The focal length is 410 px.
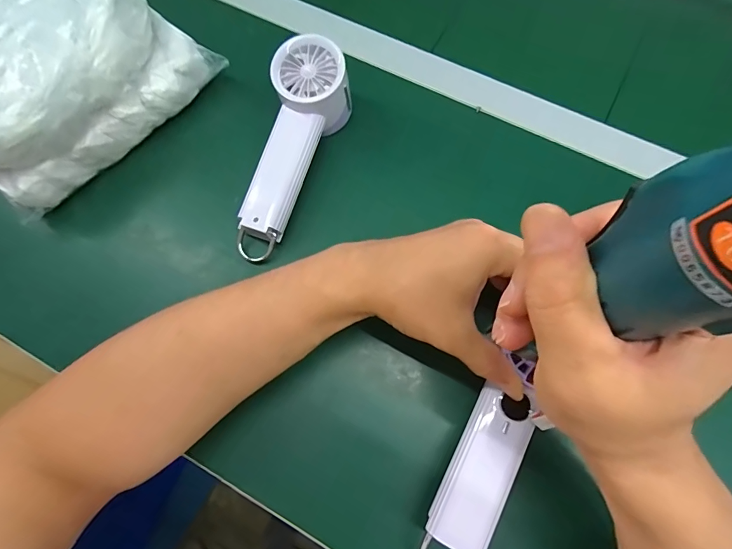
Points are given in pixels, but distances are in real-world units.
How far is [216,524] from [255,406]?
0.238 m

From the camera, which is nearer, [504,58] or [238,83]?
[238,83]

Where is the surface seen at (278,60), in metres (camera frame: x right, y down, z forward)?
(-0.074, -0.181, 0.344)

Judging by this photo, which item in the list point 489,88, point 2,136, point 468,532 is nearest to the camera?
point 468,532

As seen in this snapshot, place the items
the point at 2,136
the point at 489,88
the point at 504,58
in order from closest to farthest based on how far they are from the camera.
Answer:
the point at 2,136
the point at 489,88
the point at 504,58

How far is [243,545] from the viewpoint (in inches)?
16.63

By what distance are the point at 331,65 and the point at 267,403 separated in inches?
11.15

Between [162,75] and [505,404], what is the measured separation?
394mm

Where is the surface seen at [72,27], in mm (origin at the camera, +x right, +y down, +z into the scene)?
(-229, -194, 318)

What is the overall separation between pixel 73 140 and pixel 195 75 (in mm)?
121

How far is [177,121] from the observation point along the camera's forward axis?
0.404 m

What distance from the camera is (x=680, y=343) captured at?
134 millimetres

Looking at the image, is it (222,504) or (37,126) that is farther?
(222,504)

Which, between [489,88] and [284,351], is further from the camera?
[489,88]

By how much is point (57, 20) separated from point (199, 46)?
0.361 feet

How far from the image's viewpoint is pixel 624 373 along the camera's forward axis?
138mm

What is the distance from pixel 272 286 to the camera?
0.262 meters

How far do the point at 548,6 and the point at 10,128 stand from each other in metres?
0.580

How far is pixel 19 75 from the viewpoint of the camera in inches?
12.25

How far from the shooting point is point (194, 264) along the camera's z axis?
359 millimetres

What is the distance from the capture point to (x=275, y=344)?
0.266m

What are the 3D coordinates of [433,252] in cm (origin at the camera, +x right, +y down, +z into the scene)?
(4.2, -1.4, 25.1)

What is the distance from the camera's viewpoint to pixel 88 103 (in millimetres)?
333
